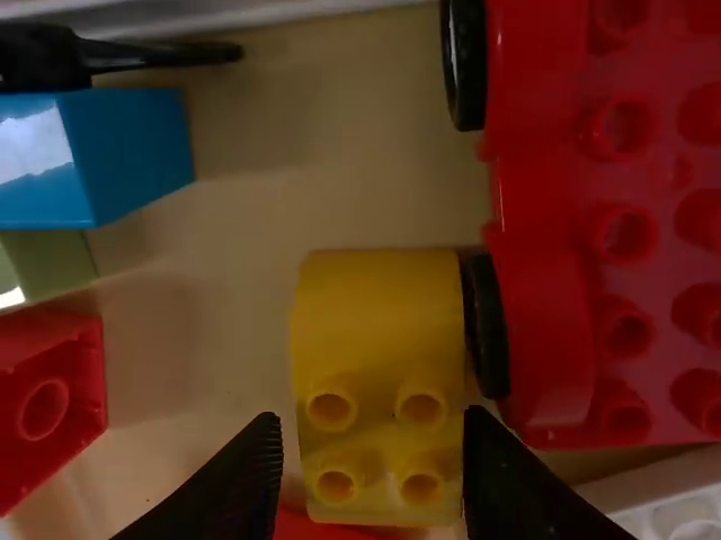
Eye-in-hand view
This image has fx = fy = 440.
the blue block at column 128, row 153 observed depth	0.074 m.
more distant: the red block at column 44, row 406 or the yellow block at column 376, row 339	The red block.
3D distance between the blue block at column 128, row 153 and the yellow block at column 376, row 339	0.053 m.
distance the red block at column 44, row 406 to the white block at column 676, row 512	0.138 m.
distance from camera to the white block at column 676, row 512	0.090 m.
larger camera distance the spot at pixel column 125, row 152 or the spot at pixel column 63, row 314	The spot at pixel column 63, row 314.
